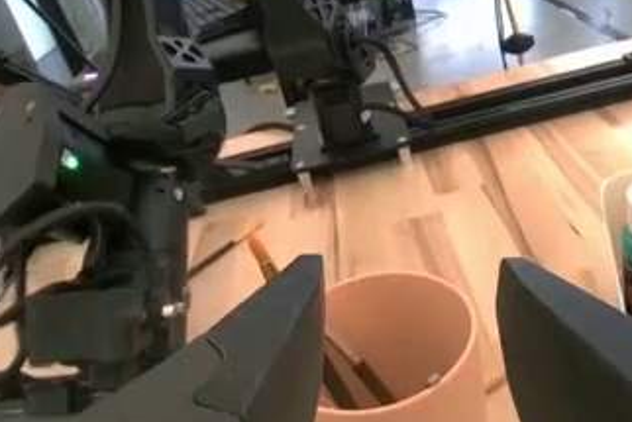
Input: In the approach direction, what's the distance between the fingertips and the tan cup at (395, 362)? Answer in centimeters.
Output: I'd say 14 cm.
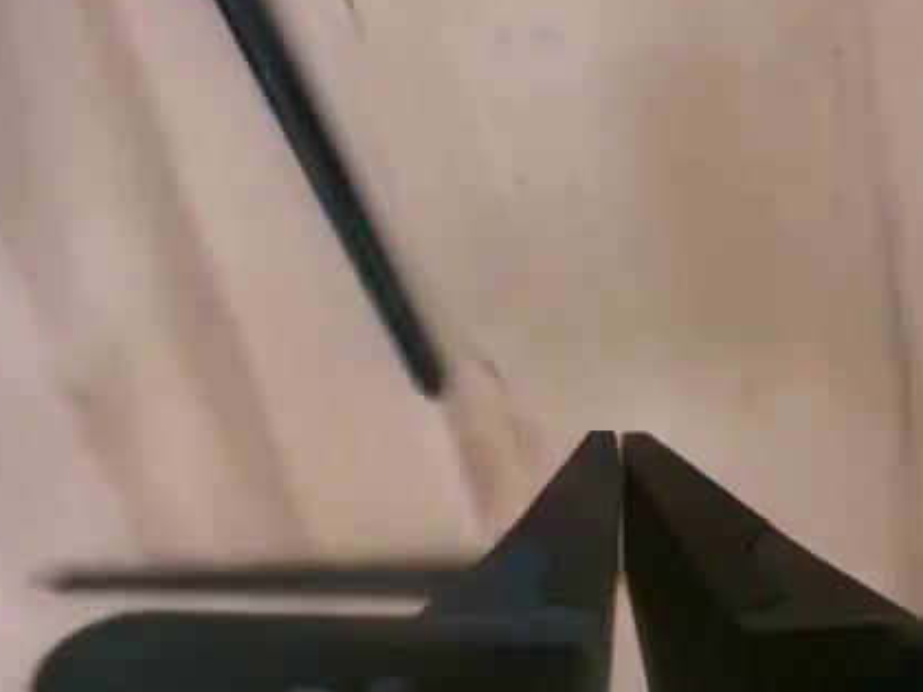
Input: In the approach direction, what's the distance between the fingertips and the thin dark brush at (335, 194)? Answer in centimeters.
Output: I'd say 5 cm.
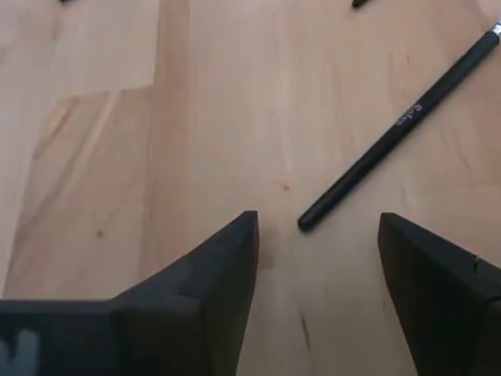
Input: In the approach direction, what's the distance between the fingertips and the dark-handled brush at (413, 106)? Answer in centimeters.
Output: I'd say 3 cm.
